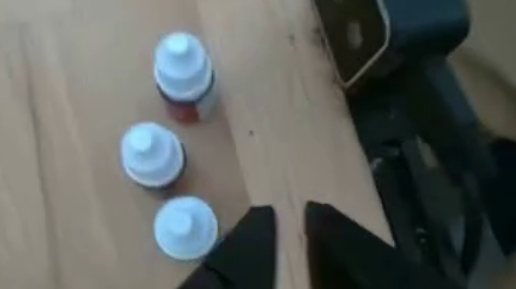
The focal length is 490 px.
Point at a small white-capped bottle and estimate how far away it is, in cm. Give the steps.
Pixel: (183, 63)
Edge pixels: (156, 85), (212, 69)
Apparent size = √((212 − 156)² + (85 − 69)²) = 58 px
Physical size ≈ 1.8 cm
Distance = focal length × physical size / apparent size = 490 × 1.8 / 58 = 15.2 cm
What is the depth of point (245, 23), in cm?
19.2
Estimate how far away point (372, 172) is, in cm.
17.8
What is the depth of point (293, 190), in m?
0.17
